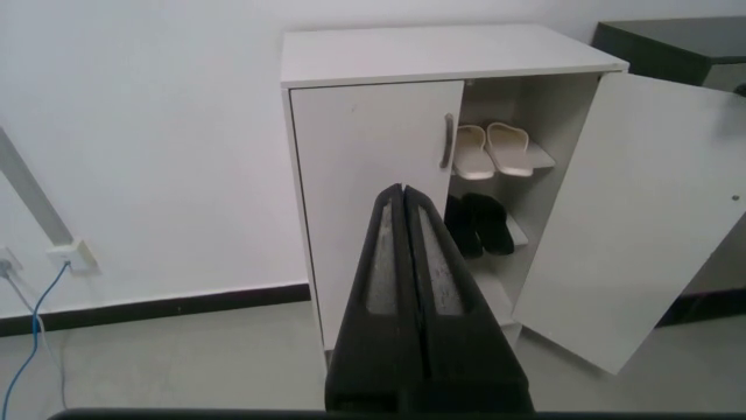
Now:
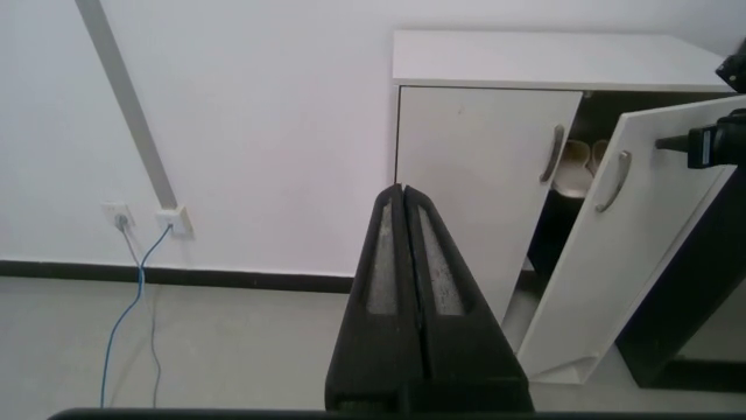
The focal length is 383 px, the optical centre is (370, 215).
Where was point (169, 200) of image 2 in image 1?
[62, 235]
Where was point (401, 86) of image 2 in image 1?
[291, 89]
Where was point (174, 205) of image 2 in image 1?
[69, 240]
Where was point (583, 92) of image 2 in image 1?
[464, 81]
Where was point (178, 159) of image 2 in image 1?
[65, 188]
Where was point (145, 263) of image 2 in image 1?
[39, 309]
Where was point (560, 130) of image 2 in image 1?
[449, 118]
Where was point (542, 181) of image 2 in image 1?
[442, 168]
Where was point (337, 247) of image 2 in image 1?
[259, 259]
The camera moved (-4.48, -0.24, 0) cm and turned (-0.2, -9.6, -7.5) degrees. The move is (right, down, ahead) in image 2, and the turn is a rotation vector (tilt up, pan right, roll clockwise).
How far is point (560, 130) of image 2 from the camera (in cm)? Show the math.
Match in image 1: (449, 118)
Lens distortion: small
Without the rotation = (449, 118) rotated by (0.2, 9.6, 7.5) degrees = (532, 127)
Disparity in x = 532 - 560 = -28 px
Pixels from centre = 532 - 370 = 162 px
Depth = (focal length × move right - pixels from centre × move ahead) / disparity = (383 × (-4.48) - 162 × 0) / (-28) = (-1715.84 - 0) / (-28) = -1715.84 / (-28) = 61.3 cm
